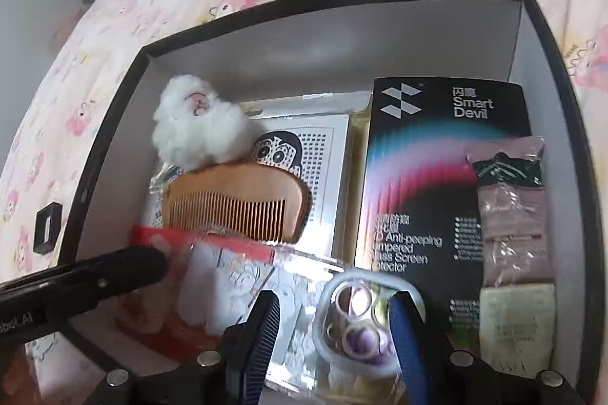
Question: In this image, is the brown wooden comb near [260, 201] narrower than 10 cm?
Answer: Yes

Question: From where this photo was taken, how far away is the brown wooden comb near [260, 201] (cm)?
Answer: From the viewpoint of this photo, the brown wooden comb near [260, 201] is 18.6 cm away.

